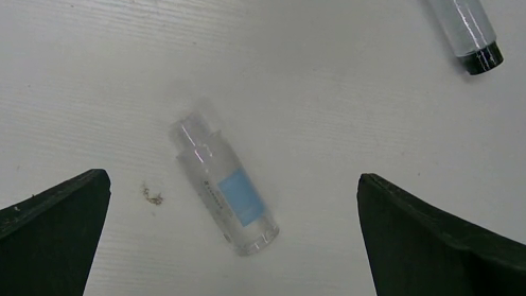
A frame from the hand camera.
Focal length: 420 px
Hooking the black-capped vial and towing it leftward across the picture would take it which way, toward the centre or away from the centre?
toward the centre
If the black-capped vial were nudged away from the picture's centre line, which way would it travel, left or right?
right
